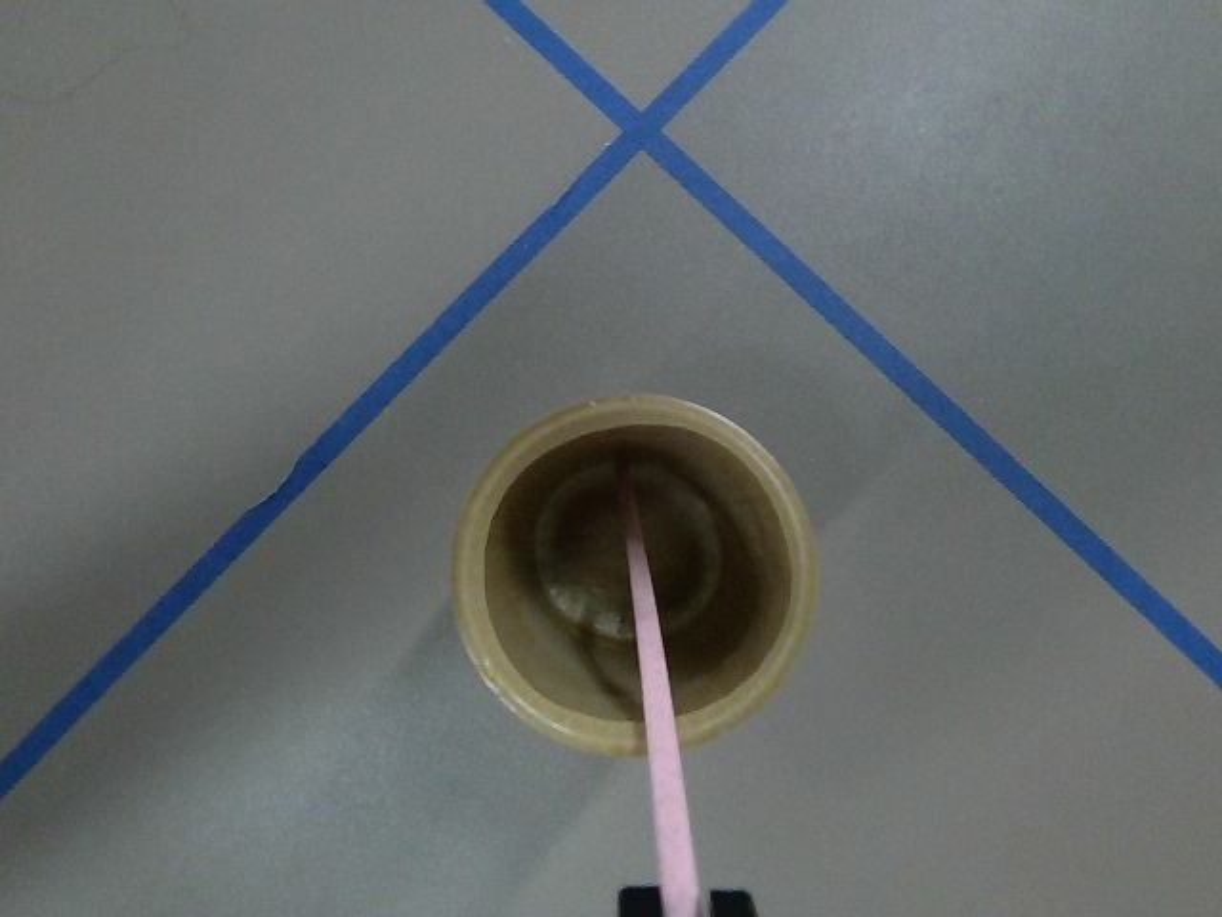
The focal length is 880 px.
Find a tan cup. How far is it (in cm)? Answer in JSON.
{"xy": [541, 564], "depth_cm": 31.6}
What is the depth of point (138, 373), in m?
0.333
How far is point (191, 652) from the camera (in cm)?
32.7
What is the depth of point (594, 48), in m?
0.339
